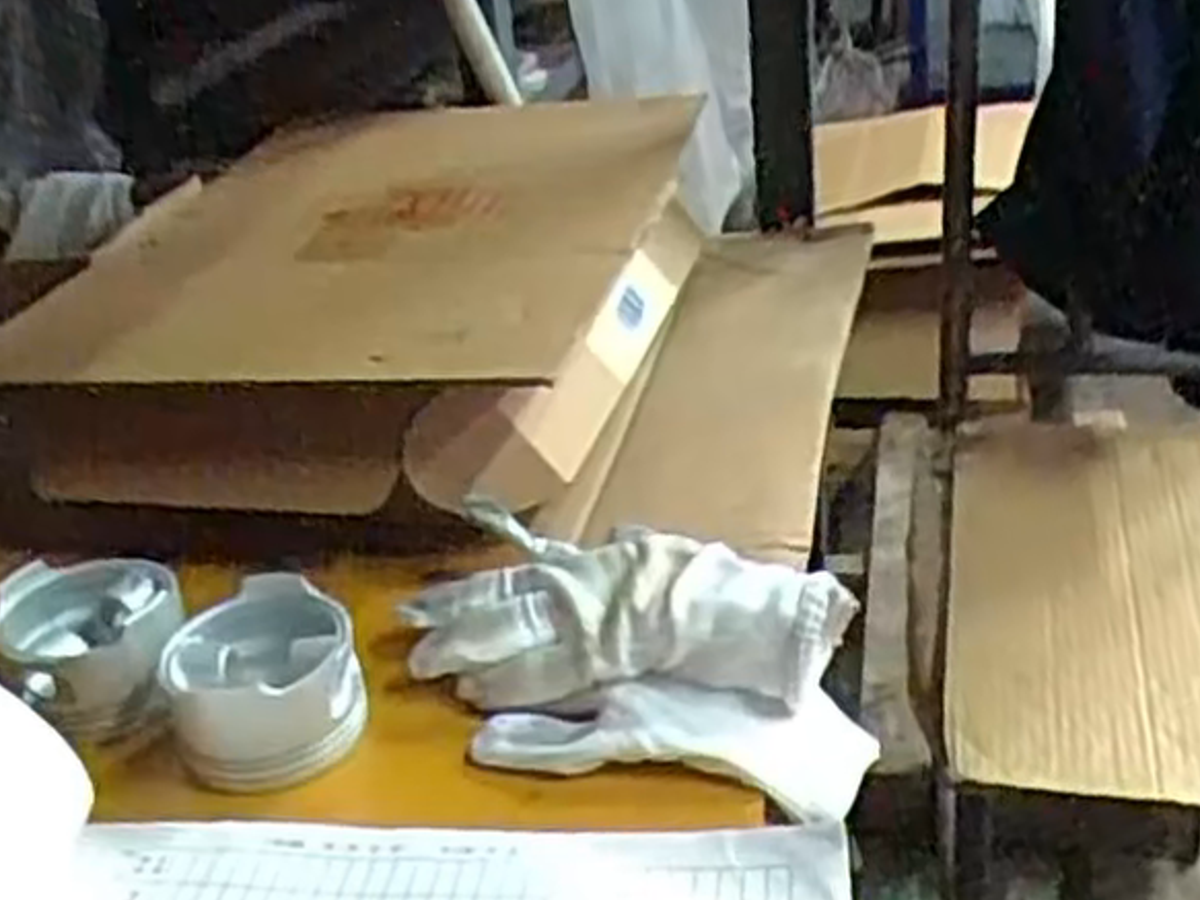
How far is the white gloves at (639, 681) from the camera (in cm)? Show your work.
Opposite edges: (407, 666), (879, 746)
Real size ≈ 20.3 cm
Size in pixels = √((879 - 407)² + (746 - 666)²) = 479 px
Focal length ≈ 1400 px
Depth = focal length · real size / size in pixels = 1400 · 20.3 / 479 = 59.3 cm
